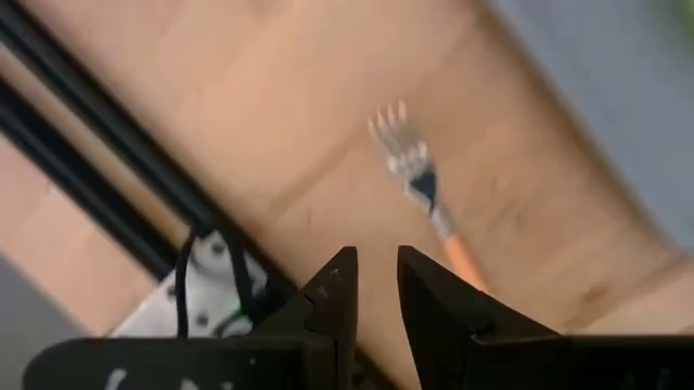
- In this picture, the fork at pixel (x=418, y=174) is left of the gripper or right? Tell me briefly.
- Right.
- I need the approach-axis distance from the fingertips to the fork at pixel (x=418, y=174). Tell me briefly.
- Close to 14 centimetres.
